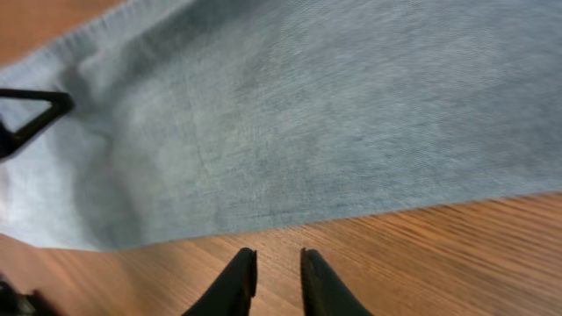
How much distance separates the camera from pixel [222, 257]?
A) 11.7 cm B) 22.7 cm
B
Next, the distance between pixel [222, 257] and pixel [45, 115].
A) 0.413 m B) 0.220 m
B
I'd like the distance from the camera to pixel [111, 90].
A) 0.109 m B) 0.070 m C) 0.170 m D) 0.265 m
D
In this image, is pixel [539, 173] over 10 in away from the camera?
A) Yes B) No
B
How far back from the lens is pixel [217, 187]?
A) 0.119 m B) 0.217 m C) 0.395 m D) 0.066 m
B
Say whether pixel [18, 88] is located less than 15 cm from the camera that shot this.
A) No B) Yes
A
